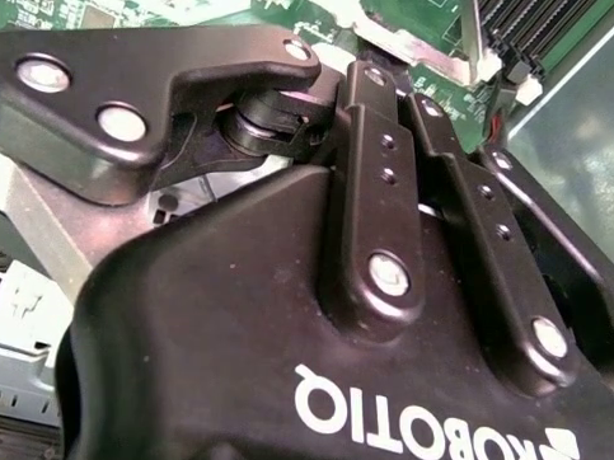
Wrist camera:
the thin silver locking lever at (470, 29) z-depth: 17 centimeters
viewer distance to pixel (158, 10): 18 centimeters
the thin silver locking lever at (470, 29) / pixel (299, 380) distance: 16 centimeters
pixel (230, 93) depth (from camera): 10 centimeters
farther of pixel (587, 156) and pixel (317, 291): Pixel (587, 156)
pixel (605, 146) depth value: 17 centimeters
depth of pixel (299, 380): 6 centimeters
